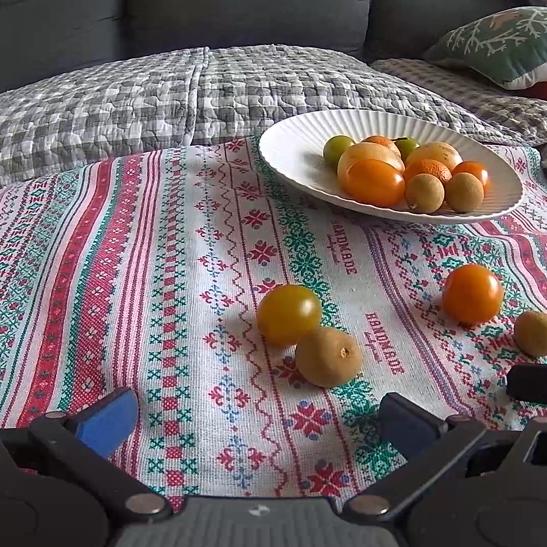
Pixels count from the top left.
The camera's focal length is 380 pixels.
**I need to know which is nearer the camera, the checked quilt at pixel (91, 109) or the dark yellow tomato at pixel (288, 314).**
The dark yellow tomato

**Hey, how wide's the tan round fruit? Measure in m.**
Approximately 0.028 m

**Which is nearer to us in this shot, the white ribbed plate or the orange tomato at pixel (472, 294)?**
The orange tomato

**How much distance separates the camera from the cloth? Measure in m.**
Approximately 0.203 m

